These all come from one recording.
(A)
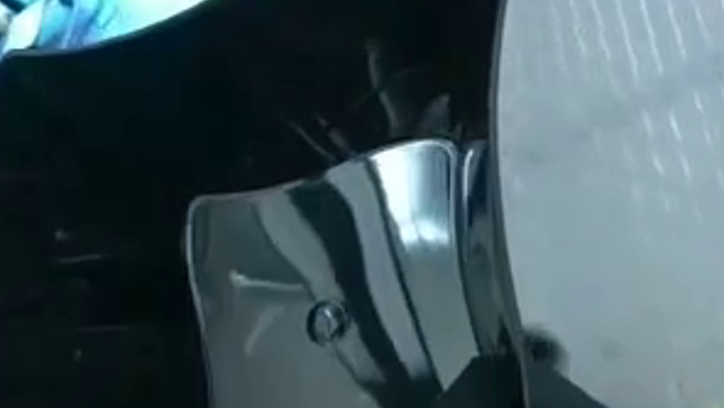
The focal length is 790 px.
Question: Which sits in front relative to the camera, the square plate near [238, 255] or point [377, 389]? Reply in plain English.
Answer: Point [377, 389] is nearer.

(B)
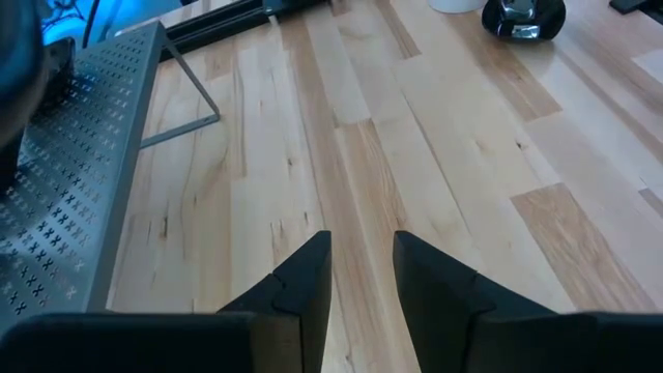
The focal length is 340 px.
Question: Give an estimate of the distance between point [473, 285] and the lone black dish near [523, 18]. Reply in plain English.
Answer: Just about 41.3 cm.

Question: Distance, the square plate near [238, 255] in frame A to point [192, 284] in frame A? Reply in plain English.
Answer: approx 1.3 cm

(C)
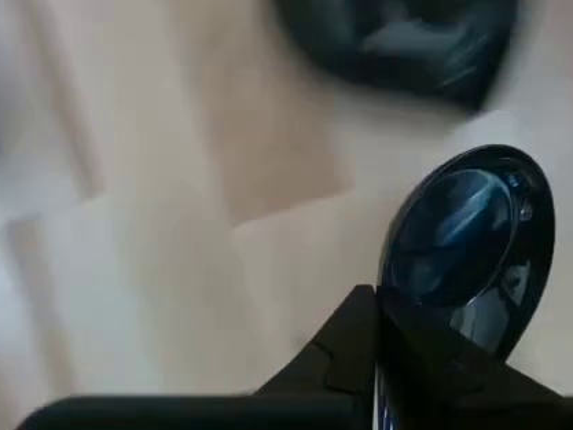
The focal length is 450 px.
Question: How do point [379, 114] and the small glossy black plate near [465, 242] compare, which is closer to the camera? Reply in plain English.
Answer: The small glossy black plate near [465, 242], I think.

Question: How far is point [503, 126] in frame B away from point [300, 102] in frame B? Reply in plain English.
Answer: It's about 23.9 cm.

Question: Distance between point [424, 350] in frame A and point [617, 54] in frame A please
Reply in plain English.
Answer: Roughly 17.4 cm.

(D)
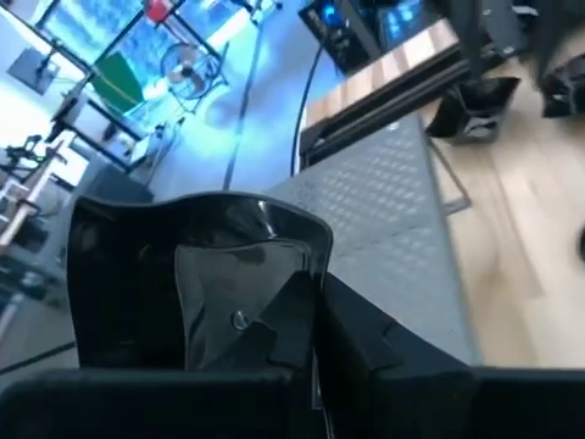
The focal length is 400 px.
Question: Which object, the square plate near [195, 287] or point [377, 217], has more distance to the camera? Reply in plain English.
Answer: Point [377, 217] is more distant.

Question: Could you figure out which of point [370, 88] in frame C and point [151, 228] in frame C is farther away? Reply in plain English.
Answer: Probably point [151, 228] in frame C.

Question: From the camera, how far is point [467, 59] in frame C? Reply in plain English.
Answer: The depth is 13.9 cm.

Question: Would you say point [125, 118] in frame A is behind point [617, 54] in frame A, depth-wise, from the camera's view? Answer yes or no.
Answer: No.

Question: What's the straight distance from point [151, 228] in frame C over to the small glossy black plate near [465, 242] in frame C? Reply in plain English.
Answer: Roughly 11.5 cm in a straight line.

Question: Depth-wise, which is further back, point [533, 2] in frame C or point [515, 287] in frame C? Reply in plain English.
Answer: I'd go with point [533, 2] in frame C.

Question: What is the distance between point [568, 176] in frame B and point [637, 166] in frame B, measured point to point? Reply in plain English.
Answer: That's roughly 5.2 cm.

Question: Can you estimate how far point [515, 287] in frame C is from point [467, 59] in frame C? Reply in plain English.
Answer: Around 7.4 cm.

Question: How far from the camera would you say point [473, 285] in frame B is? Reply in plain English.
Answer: It's about 6.9 cm away.

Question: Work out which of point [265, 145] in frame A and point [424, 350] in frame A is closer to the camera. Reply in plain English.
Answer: Point [424, 350] in frame A is closer to the camera.

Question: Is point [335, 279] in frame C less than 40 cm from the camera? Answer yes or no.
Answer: Yes.

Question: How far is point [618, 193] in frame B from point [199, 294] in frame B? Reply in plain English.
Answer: Close to 37.4 cm.

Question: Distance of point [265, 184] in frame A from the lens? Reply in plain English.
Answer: Depth: 16.0 cm.

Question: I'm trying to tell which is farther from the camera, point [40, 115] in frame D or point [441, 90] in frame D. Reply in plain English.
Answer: Point [40, 115] in frame D is the more distant one.

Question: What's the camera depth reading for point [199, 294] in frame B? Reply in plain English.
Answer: I'd estimate 31.6 cm.

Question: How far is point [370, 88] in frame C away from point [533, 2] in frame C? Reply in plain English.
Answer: Somewhere around 7.0 cm.

